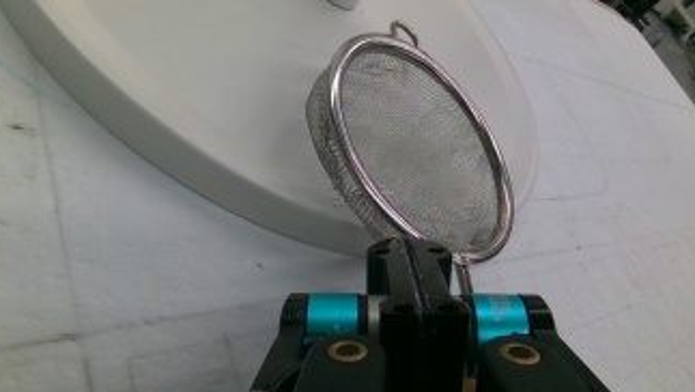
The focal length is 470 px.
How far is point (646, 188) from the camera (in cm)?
29.0
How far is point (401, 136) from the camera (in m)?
0.129
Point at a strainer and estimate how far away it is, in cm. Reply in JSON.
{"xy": [401, 136], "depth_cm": 12.9}
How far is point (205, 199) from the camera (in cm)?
11.5
